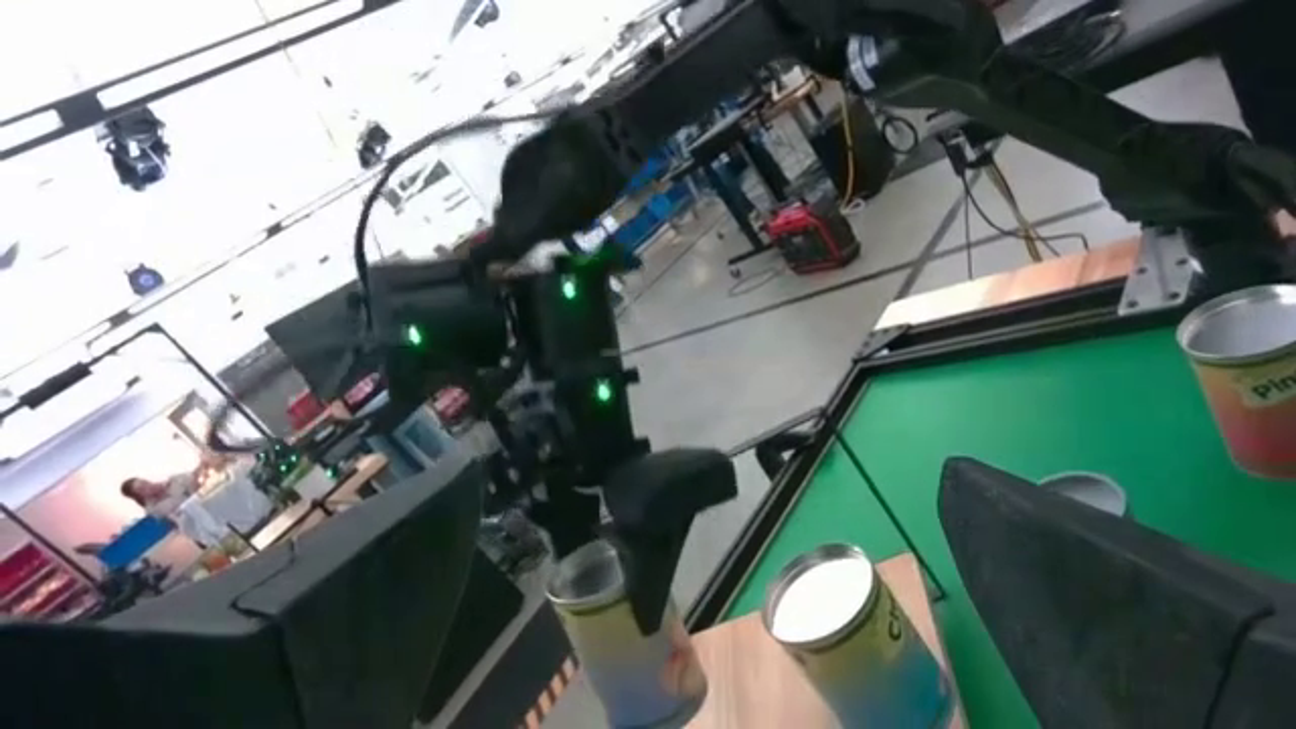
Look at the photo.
(1) i wonder if the silver lid at (821, 590) is wider than 2 inches
(Y/N)
Solution: Y.
